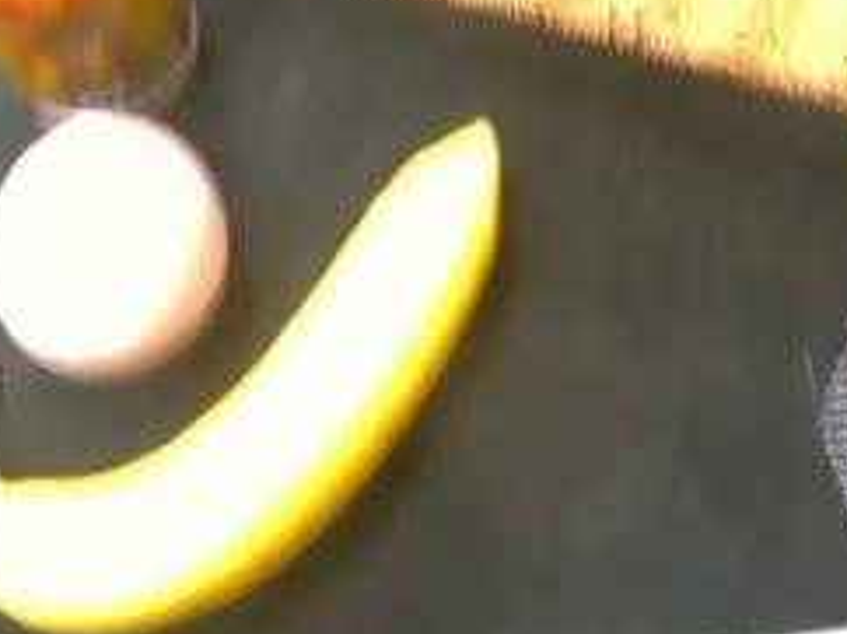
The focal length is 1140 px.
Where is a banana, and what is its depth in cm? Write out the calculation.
Location: (120, 548)
Endpoints: (10, 619), (491, 251)
Apparent size = √((491 - 10)² + (619 - 251)²) = 606 px
Physical size ≈ 16.1 cm
Depth = focal length × physical size / apparent size = 1140 × 16.1 / 606 = 30.3 cm
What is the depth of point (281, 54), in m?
0.363
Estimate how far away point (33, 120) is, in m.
0.378
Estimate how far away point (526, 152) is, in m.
0.332
